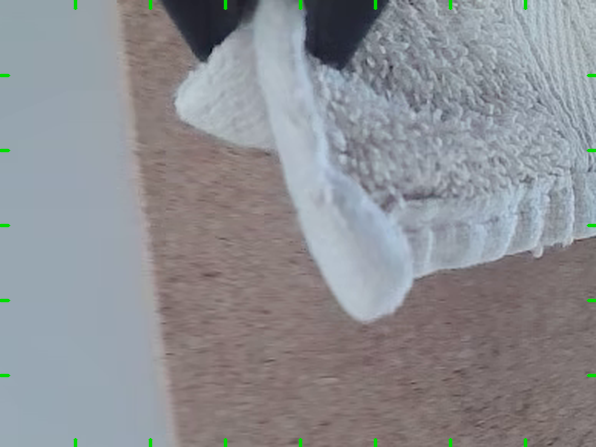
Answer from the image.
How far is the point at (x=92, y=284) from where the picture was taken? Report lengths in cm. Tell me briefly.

Looks like 13.7 cm.

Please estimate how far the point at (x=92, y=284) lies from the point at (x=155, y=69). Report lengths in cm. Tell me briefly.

About 3.9 cm.

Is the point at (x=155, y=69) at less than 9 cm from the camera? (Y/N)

N

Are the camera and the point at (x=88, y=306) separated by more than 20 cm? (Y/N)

N

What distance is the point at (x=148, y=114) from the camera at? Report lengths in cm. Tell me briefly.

Depth: 14.2 cm.

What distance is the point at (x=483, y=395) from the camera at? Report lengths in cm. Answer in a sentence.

I'd estimate 16.5 cm.

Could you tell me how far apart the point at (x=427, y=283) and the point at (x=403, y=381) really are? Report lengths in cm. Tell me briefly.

Estimated: 2.0 cm.

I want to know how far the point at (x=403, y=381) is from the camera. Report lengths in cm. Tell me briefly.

15.7 cm, roughly.

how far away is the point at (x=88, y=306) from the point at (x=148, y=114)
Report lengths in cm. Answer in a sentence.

The distance is about 3.4 cm.

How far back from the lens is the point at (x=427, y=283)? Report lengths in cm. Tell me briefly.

About 16.1 cm from the camera.

